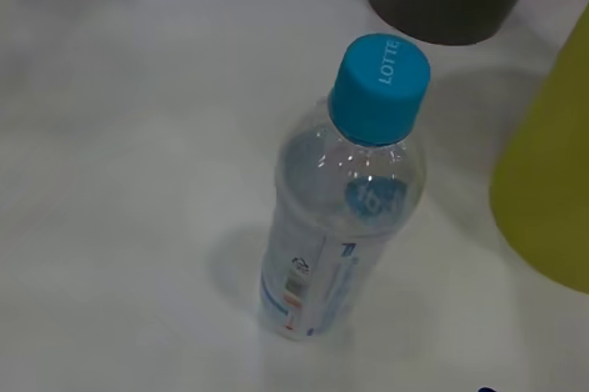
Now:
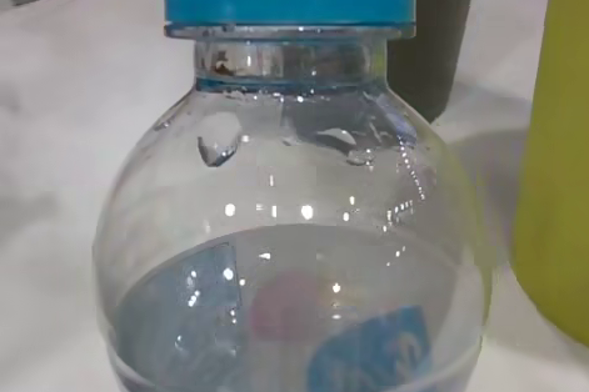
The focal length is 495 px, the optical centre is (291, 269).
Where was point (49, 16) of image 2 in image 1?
out of view
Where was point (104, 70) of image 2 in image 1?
out of view
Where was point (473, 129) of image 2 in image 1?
[508, 60]
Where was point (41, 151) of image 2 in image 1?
out of view
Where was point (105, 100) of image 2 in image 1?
out of view
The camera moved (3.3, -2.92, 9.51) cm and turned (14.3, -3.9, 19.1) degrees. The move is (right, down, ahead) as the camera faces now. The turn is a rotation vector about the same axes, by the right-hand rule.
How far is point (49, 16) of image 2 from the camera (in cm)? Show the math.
In image 1: out of view, so can't triangulate
Estimated depth ≈ 73.8 cm
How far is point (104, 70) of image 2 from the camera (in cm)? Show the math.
In image 1: out of view, so can't triangulate
Estimated depth ≈ 60.1 cm
